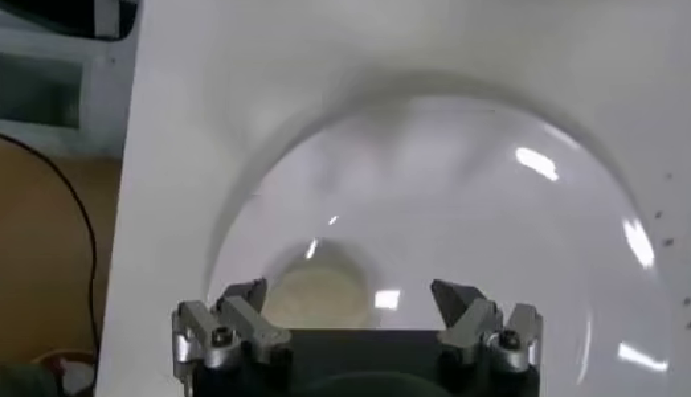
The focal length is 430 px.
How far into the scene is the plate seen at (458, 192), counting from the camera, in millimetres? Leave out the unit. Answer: 308
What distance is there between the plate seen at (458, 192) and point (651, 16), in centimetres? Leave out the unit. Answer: 20.3
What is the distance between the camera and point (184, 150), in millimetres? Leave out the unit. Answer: 299
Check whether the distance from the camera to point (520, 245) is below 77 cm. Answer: yes
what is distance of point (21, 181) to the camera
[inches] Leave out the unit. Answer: 36.1
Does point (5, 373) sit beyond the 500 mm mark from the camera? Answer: yes
